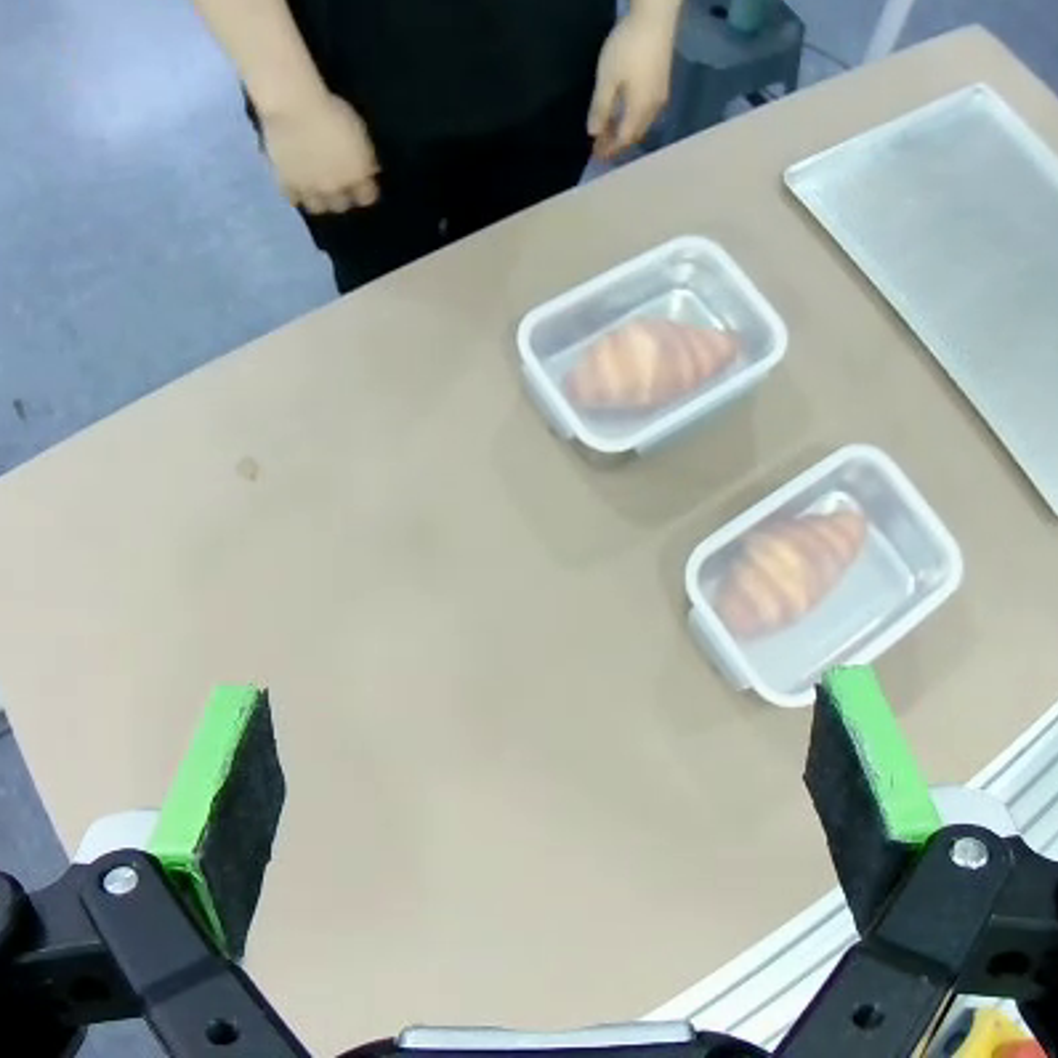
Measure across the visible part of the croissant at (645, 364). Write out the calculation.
Physical span ~ 12.4 cm
Opposite edges: (578, 364), (729, 364)
Span in pixels = 729 - 578 = 151 px
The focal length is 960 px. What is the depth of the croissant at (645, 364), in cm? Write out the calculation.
Distance from the camera = focal length * physical span / span in pixels = 960 * 12.4 / 151 = 78.8 cm
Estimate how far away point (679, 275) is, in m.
0.780
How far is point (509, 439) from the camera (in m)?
0.744
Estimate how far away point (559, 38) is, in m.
0.774
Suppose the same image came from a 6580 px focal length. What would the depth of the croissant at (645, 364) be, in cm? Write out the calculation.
Distance from the camera = focal length * physical span / span in pixels = 6580 * 12.4 / 151 = 540.3 cm
